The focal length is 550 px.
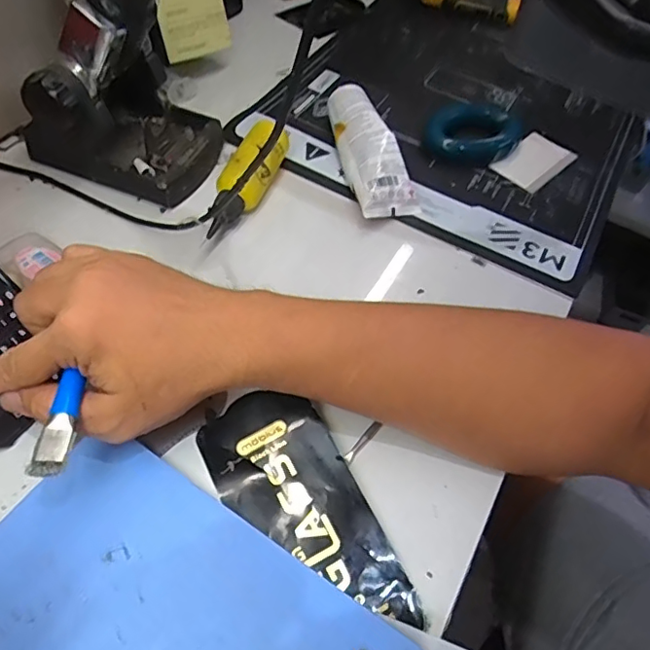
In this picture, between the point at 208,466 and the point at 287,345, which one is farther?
the point at 208,466

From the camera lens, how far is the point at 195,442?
34.0 cm

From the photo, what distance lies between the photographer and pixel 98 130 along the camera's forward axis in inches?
16.15

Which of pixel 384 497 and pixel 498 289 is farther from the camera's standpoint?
pixel 498 289

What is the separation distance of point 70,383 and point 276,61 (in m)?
0.455

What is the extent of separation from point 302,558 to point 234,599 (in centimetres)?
4.2

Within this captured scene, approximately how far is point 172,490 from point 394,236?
26.1cm

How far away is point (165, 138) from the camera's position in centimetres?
47.9

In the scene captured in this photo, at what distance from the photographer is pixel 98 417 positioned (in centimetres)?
28.2

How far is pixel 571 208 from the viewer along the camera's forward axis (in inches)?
20.00

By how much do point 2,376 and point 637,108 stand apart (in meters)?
0.640

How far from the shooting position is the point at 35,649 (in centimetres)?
26.4

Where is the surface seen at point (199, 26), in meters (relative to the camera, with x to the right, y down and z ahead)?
(-0.120, -0.286, 0.532)

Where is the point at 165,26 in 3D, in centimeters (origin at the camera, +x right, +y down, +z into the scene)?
(-14.7, -27.5, 51.2)

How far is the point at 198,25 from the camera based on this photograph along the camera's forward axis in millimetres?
530

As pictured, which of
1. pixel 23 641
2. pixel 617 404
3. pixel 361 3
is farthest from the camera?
pixel 361 3

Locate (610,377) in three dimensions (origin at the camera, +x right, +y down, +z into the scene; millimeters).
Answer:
(155, 28, 300)

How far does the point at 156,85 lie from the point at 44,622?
40.0 centimetres

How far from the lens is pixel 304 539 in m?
0.313

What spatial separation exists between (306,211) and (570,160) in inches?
10.54

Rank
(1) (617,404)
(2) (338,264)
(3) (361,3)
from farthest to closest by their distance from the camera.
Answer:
(3) (361,3), (2) (338,264), (1) (617,404)

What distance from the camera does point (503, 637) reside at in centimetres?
52.9
